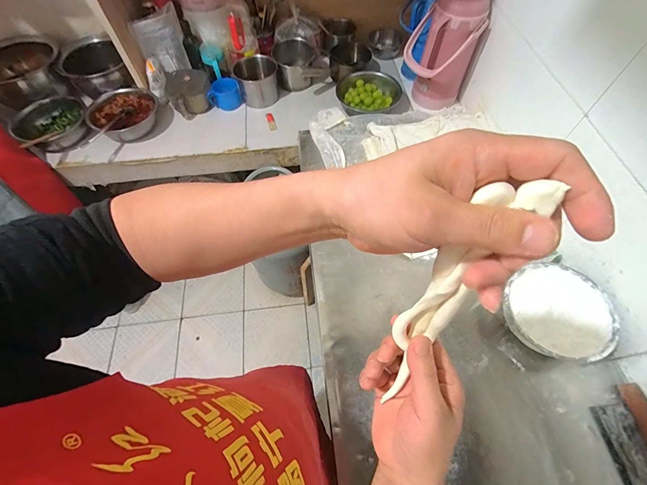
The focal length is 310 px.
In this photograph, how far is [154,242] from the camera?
0.825 feet

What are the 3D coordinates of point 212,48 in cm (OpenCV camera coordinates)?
(-41.9, -73.4, 116.8)

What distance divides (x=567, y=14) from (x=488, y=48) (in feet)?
0.856

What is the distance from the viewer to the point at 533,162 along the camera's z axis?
14.8 centimetres

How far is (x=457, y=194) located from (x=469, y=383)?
60.2cm

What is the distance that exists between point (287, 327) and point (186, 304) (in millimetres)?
523

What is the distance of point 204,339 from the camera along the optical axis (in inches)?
57.67

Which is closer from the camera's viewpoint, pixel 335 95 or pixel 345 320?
pixel 345 320

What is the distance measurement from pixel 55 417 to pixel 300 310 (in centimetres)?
134.1

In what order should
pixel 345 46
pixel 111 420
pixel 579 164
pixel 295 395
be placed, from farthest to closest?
pixel 345 46 > pixel 295 395 > pixel 111 420 > pixel 579 164

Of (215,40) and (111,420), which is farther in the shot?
(215,40)

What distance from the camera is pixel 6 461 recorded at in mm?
171

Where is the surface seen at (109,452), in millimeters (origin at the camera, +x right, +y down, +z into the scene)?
(-152, 150, 220)

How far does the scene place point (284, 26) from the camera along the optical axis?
114.8 centimetres

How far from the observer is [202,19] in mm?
1089

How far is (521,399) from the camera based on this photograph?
60.9 cm

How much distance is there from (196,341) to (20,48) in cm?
132.4

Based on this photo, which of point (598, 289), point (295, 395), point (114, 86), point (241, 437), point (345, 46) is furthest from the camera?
point (345, 46)

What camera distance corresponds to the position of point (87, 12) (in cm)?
105.6

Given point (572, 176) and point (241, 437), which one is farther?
point (241, 437)

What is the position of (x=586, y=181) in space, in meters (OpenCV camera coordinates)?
(0.122, -0.028, 0.144)

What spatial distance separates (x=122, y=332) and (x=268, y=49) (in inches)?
55.98

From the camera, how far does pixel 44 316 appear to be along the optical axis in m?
0.233
